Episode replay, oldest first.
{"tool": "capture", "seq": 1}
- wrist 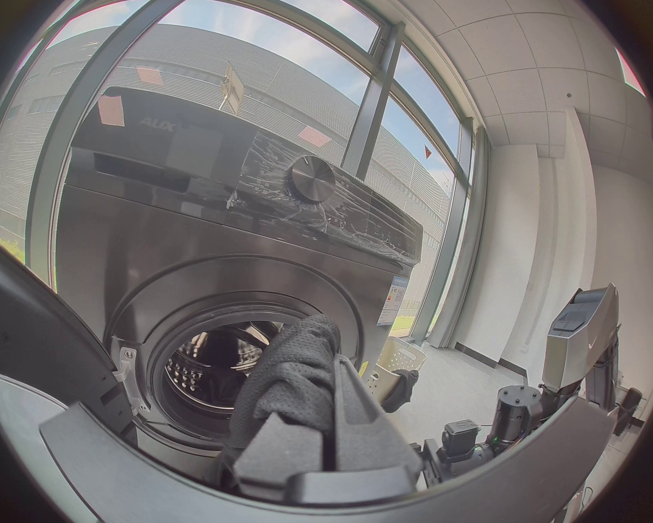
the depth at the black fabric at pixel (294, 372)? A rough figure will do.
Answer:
The camera is 6 cm from the black fabric at pixel (294, 372).
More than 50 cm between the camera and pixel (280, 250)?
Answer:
nope
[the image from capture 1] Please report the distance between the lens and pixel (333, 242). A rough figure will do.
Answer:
Depth: 25 cm.
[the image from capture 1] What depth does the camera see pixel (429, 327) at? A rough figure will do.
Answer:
About 185 cm from the camera.
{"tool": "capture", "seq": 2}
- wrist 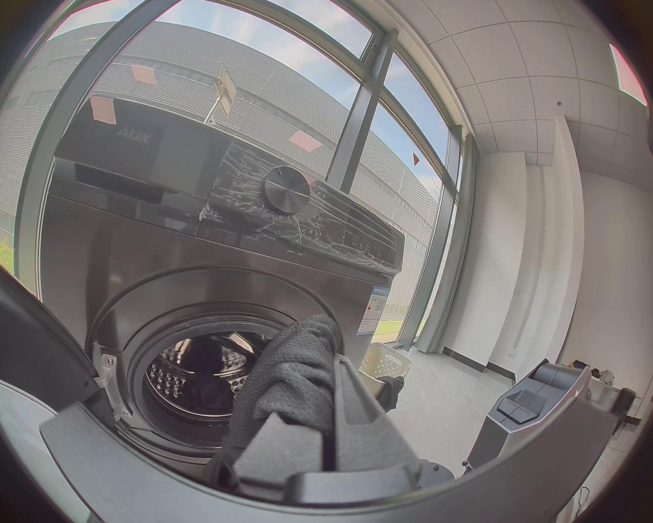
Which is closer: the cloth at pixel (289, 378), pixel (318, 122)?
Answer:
It looks like the cloth at pixel (289, 378) is nearer.
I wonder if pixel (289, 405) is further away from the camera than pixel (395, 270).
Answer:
nope
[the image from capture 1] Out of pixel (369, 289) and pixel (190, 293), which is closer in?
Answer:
I'd say pixel (190, 293).
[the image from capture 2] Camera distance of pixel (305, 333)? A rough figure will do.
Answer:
I'd estimate 8 cm.
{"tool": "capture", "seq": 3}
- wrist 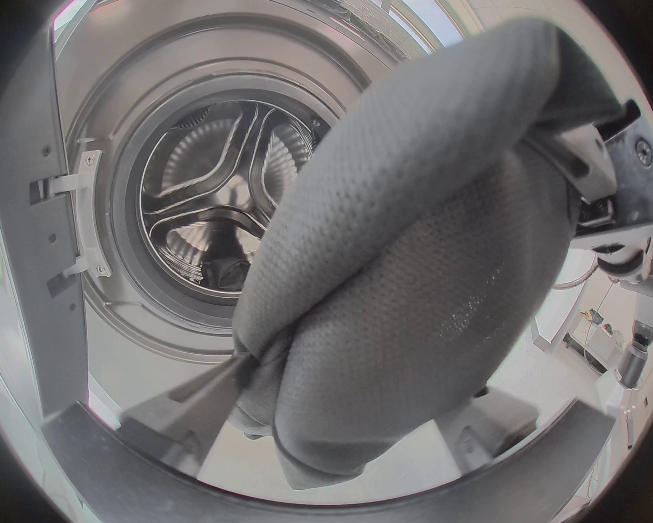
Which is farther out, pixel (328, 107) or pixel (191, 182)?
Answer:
Pixel (191, 182) is further away.
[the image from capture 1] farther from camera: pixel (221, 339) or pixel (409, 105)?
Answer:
Pixel (409, 105) sits farther back.
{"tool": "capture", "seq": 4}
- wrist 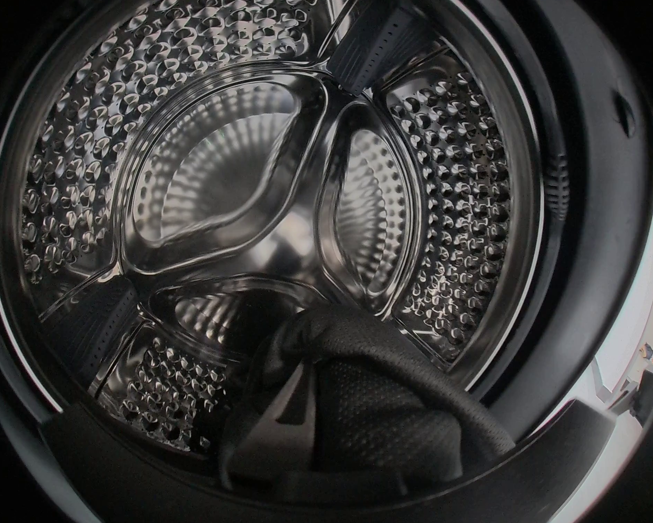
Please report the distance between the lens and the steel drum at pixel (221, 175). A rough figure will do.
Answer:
Roughly 20 cm from the viewpoint.
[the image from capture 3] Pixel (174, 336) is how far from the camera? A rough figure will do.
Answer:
It's about 19 cm away.
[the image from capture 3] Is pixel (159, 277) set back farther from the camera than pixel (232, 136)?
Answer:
nope
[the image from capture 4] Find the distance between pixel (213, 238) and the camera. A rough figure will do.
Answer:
Somewhere near 21 cm.
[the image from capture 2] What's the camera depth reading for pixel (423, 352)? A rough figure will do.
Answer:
Roughly 187 cm.
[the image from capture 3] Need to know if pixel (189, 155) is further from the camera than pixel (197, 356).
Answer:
yep
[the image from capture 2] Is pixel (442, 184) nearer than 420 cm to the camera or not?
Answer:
yep
